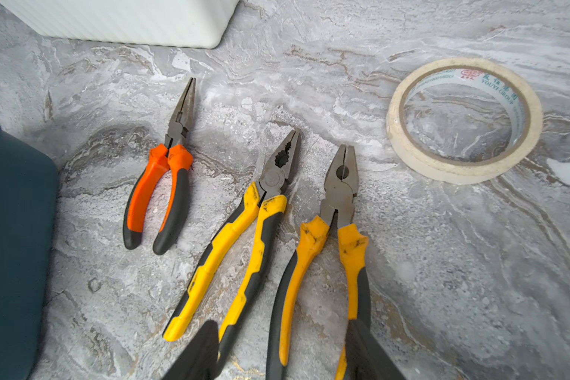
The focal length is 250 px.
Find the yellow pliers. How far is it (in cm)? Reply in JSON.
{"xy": [264, 201], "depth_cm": 19.5}
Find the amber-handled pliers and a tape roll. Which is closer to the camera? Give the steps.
Amber-handled pliers: at (169, 155), depth ~ 22.3 cm
Tape roll: at (478, 73), depth ~ 20.2 cm
Comparison: 20.2 < 22.3
Closer to the camera: tape roll
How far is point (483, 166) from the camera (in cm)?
17.3
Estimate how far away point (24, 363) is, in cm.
19.5
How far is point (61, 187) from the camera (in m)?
0.266
